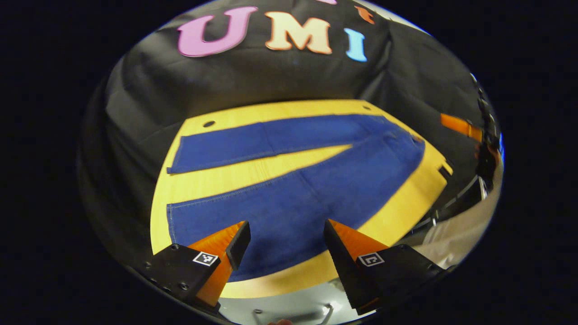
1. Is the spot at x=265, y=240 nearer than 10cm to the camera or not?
No.
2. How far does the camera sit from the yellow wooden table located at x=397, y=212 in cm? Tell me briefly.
21.4cm, roughly.
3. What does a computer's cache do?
It keeps frequently used data close by so it can be accessed faster.
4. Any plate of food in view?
No, none in view.
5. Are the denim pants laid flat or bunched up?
They're laid out flat.
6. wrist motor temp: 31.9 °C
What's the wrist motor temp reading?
31.9 °C
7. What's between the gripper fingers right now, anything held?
Nothing held, the fingers are apart.
